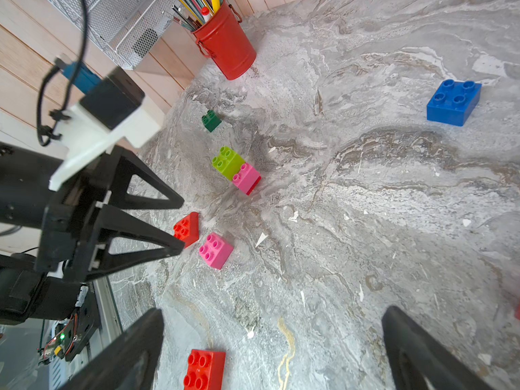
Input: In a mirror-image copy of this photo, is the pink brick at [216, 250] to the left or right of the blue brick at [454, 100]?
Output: Right
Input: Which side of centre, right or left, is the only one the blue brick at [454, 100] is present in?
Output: Right
